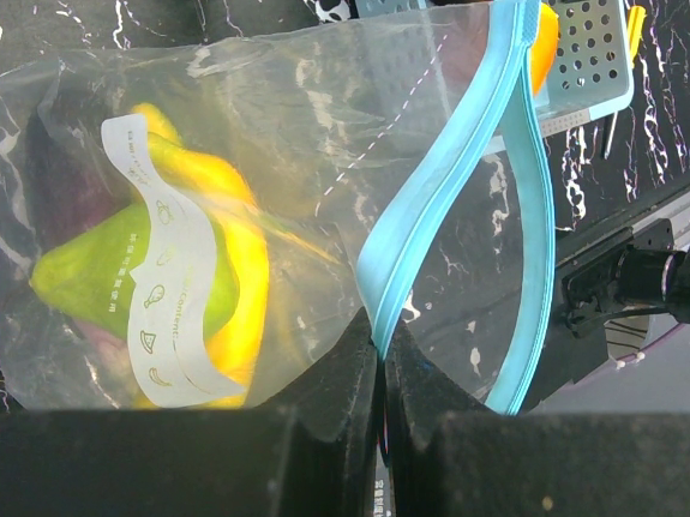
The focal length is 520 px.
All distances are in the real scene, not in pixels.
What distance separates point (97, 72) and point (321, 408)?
0.292m

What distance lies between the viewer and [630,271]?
1.705ft

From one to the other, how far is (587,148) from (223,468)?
567mm

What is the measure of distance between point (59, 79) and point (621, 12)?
0.409 m

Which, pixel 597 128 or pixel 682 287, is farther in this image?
pixel 597 128

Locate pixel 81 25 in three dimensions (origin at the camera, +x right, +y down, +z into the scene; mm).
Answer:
(-148, -131, 302)

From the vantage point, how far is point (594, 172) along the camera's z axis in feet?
1.735

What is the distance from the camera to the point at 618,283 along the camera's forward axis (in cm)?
53.0

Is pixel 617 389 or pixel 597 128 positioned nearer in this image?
pixel 597 128

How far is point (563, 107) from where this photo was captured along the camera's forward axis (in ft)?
1.458

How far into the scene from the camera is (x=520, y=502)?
2.9cm

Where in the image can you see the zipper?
(444, 180)

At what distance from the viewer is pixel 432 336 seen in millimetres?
440

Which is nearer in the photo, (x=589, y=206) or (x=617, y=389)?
(x=589, y=206)

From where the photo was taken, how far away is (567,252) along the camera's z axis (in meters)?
0.518

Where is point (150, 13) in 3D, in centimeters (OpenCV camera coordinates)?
(-11.6, -14.7, 31.9)

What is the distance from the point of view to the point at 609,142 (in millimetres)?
534

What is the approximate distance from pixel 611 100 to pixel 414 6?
197 mm
